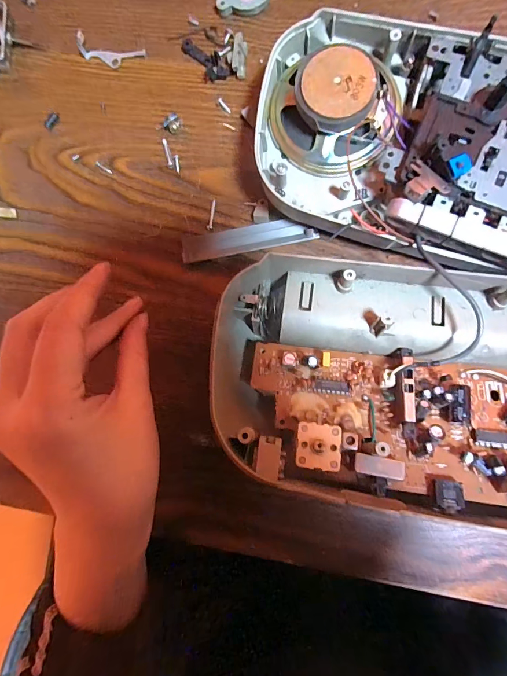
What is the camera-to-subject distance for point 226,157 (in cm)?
24.4

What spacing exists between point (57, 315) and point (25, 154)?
0.175m

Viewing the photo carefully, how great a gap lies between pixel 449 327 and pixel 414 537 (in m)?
0.134

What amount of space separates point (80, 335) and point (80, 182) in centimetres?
15.5

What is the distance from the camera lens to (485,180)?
18.0 centimetres

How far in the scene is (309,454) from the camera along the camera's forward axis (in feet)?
0.569

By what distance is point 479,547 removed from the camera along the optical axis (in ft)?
0.724

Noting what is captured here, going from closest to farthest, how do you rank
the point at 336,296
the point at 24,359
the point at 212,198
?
the point at 24,359, the point at 336,296, the point at 212,198

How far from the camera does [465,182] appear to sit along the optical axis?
18.2cm

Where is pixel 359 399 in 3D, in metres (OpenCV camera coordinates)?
(0.057, 0.033, 0.194)

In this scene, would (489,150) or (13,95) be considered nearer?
(489,150)

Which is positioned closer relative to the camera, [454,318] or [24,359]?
[24,359]

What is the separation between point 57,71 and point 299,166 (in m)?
0.191

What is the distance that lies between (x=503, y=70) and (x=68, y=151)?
0.268 meters

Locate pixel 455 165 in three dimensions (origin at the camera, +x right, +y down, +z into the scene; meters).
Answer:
(0.096, -0.082, 0.171)

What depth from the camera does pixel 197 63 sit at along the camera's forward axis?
0.807ft

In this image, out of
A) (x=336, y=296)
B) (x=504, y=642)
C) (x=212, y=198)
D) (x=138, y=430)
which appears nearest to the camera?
(x=138, y=430)

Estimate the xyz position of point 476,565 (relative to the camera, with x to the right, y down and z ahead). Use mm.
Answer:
(137, 139, 220)

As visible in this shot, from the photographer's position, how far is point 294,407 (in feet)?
0.630

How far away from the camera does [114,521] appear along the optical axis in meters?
0.167

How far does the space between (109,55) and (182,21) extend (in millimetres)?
56

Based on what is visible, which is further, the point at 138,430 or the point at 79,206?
the point at 79,206

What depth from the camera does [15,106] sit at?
0.256m
